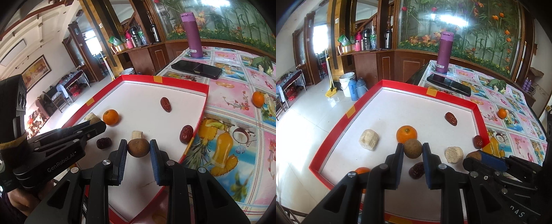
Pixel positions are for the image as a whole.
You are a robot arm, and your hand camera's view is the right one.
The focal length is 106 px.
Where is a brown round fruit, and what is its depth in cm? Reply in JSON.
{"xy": [412, 148], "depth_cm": 11.1}
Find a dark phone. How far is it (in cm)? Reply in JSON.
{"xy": [448, 84], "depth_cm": 35.0}
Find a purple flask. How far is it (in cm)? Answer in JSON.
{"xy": [444, 51], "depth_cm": 41.0}
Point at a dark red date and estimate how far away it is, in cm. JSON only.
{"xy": [416, 170], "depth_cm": 12.2}
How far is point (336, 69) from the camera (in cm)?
148.4
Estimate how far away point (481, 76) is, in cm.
51.6
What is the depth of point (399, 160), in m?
0.089
